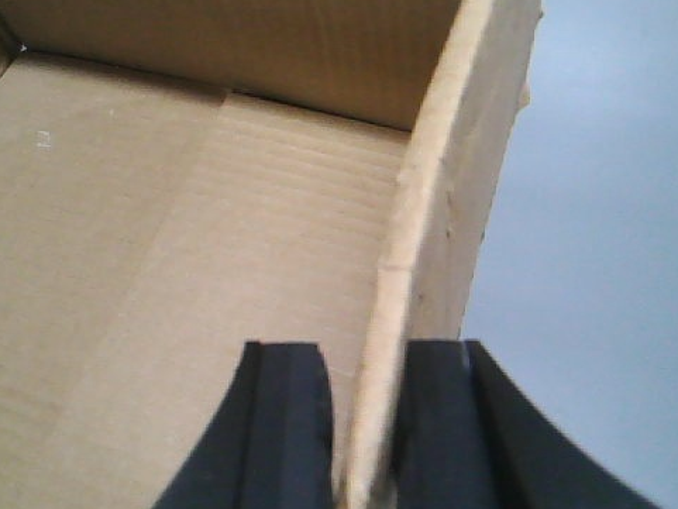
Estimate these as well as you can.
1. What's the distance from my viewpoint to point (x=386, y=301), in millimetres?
98
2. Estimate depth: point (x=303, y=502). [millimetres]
76
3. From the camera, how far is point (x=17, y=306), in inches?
12.3
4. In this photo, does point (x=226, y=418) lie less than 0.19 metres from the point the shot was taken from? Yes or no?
yes
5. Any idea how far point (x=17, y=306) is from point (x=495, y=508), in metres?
0.283
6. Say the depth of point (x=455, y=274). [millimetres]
168
